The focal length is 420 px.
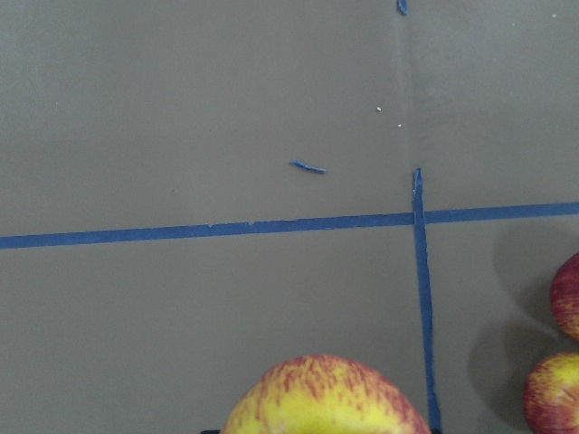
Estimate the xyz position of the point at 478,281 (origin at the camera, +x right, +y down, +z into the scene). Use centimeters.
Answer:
(15.2, 5.1, 33.8)

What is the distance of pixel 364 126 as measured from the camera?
357 millimetres

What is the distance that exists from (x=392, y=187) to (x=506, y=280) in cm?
11.7

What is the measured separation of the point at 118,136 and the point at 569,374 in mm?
385

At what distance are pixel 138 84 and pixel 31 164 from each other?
116 mm

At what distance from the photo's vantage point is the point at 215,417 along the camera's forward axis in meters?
0.336

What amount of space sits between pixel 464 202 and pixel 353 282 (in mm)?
112

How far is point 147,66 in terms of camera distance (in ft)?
1.211

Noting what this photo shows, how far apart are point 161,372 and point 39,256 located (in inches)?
5.64

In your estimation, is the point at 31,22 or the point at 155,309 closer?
the point at 155,309

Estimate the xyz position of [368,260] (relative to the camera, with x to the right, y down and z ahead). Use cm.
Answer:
(6.5, 3.5, 34.4)

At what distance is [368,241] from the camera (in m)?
0.346

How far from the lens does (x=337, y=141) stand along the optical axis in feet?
1.168

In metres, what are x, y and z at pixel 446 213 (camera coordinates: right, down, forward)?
(0.128, -0.004, 0.342)

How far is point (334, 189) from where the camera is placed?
1.153ft

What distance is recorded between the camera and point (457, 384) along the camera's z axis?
1.085 feet

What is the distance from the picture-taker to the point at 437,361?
334 millimetres

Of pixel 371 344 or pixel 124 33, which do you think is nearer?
pixel 371 344

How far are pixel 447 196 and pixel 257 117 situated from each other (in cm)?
17.3

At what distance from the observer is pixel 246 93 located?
0.363 m

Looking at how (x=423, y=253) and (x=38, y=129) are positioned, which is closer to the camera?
(x=423, y=253)
